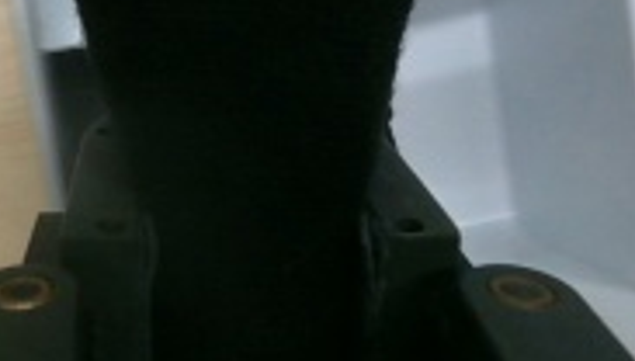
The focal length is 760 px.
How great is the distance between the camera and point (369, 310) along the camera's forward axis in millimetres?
84

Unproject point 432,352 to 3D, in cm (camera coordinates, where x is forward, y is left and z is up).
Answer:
(8.5, -1.1, -1.8)

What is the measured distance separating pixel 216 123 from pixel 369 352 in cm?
3.0

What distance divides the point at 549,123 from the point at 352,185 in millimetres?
133

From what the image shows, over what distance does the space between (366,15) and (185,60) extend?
0.061ft

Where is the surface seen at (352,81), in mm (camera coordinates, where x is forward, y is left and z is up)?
(79, -3, 10)

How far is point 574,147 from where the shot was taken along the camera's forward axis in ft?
0.647

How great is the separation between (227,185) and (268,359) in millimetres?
21

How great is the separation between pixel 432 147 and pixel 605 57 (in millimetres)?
54

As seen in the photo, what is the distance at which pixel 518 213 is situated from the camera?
22.6cm

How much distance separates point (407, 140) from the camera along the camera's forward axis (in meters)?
0.217

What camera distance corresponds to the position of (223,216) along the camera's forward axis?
81 millimetres

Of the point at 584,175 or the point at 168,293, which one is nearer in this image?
the point at 168,293

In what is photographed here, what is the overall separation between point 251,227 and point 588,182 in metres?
0.133

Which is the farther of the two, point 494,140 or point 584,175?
point 494,140

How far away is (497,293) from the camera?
0.078 meters

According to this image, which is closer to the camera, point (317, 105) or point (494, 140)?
point (317, 105)

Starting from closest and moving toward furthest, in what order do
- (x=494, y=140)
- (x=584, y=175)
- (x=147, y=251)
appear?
(x=147, y=251), (x=584, y=175), (x=494, y=140)

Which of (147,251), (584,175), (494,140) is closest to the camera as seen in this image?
(147,251)

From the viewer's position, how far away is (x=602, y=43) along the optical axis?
0.181 m

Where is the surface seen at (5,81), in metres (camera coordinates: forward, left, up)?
(0.180, 0.079, 0.025)

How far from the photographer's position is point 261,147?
0.259 ft

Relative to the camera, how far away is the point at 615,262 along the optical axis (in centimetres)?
19.3
